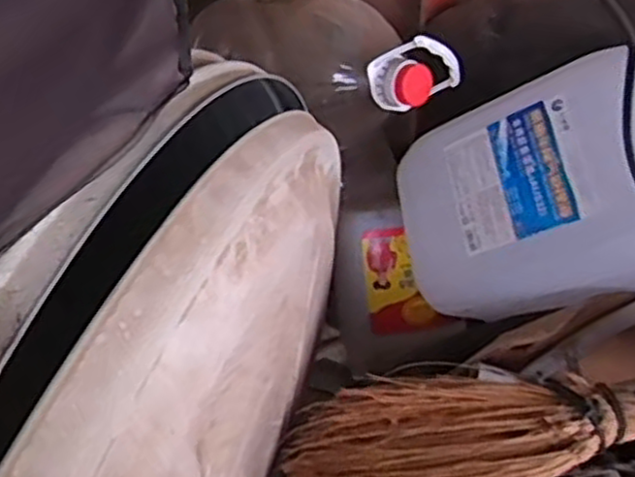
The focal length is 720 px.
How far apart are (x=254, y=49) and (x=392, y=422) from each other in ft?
2.46

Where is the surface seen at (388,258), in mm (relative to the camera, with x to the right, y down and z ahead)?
(97, 22, 1117)

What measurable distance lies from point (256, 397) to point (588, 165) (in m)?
0.49

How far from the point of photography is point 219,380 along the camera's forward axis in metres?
0.52

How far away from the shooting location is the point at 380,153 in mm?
1325

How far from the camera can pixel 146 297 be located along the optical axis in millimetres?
419

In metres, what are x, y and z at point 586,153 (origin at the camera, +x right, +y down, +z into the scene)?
(0.304, -0.105, 0.892)

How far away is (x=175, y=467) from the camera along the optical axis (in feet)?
1.54

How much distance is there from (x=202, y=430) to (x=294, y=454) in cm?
25.8

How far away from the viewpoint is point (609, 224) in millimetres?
883

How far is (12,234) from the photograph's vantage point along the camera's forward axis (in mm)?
402

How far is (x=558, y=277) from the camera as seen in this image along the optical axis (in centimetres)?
95.1

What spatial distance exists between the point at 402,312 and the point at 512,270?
0.691 ft

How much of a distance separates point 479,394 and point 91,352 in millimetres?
478

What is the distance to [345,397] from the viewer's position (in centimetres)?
76.6

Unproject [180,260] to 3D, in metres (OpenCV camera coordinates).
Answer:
(-0.086, 0.012, 0.445)

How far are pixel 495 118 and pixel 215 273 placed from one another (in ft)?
2.05

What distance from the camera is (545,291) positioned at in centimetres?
97.3
